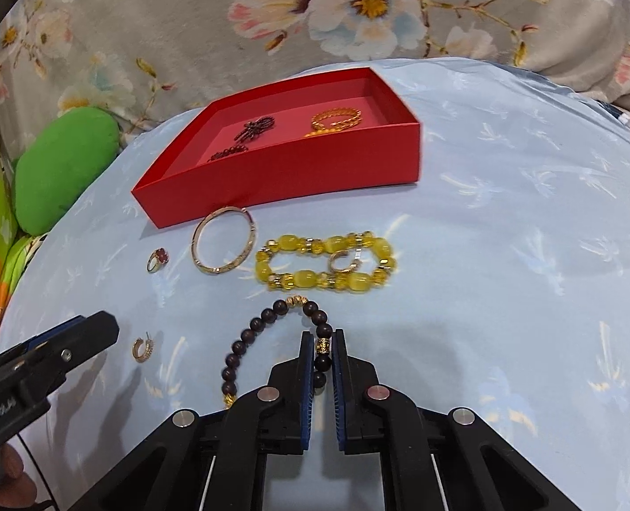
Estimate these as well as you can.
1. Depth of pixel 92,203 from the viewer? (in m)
~0.350 m
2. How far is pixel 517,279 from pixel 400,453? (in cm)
~12.6 cm
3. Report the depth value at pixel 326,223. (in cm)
~18.4 cm
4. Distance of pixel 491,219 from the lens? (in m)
~0.157 m
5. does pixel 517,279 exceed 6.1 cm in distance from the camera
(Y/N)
Y
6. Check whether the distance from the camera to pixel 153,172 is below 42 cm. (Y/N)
Y
